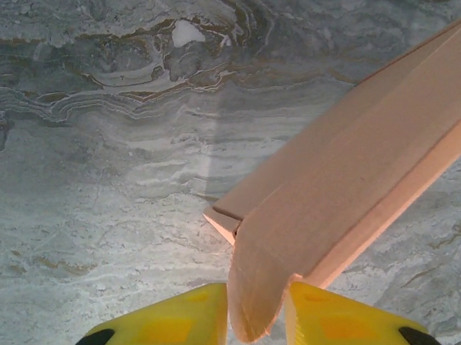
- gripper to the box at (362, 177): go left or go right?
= right
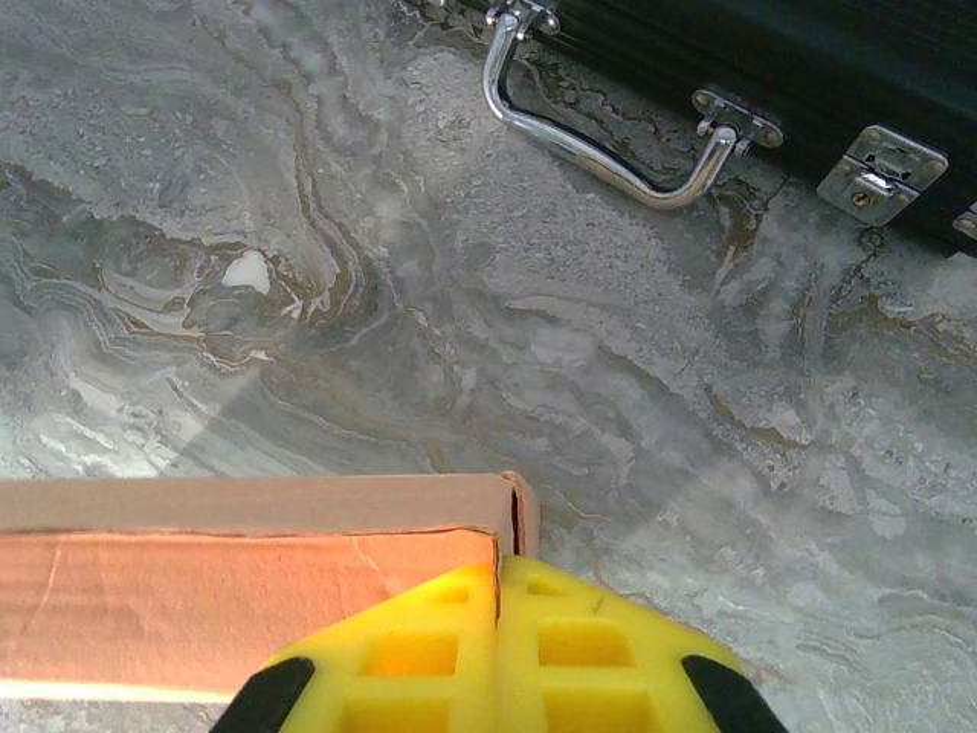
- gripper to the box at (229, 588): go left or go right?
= left
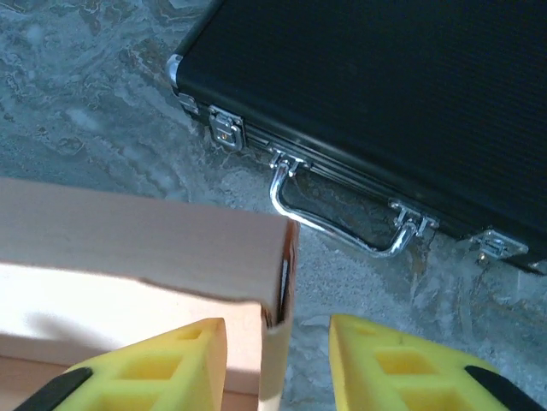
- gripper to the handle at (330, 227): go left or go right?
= right
